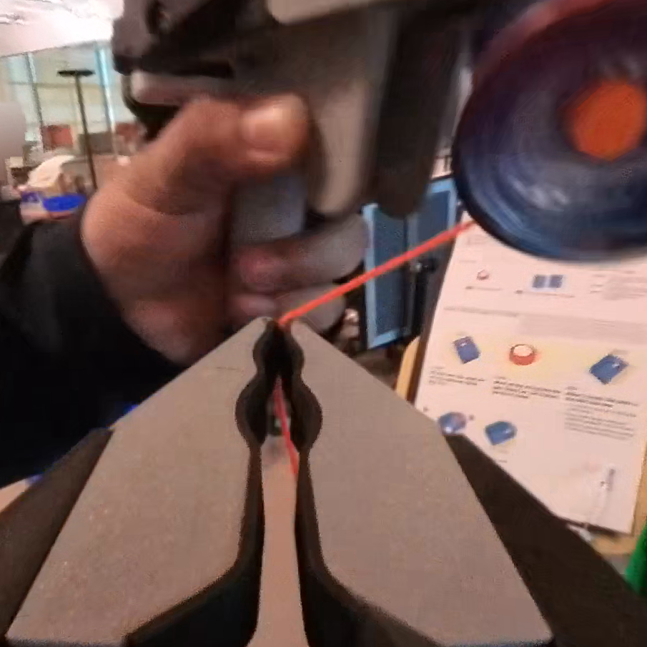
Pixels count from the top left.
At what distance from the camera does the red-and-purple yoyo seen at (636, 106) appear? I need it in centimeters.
Somewhere near 11.0 cm.
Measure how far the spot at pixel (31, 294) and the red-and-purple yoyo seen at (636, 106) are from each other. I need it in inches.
~8.7 in
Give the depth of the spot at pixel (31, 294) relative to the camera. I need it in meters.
About 0.236 m from the camera.
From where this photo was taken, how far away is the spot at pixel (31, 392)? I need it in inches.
Close to 10.0 in.
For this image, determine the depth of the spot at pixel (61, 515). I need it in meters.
About 0.074 m.
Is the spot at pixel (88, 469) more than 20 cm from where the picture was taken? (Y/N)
N
